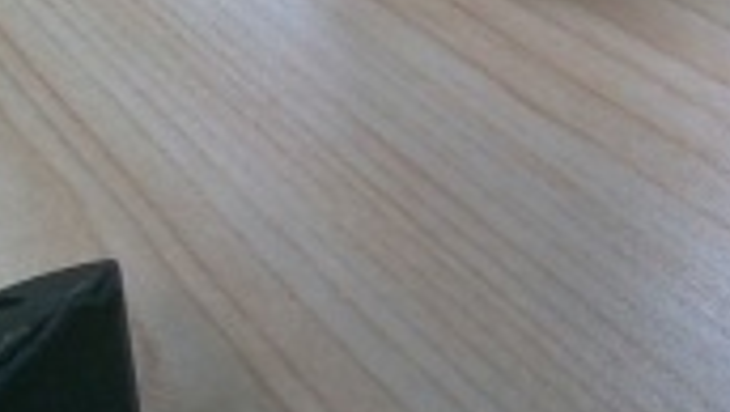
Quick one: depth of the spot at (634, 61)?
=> 11.1 cm
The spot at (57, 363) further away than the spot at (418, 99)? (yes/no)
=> no
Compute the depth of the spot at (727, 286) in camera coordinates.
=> 9.7 cm
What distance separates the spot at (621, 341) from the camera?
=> 9.5 cm
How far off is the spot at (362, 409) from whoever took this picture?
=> 9.6 cm
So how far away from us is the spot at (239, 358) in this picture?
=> 10.0 cm
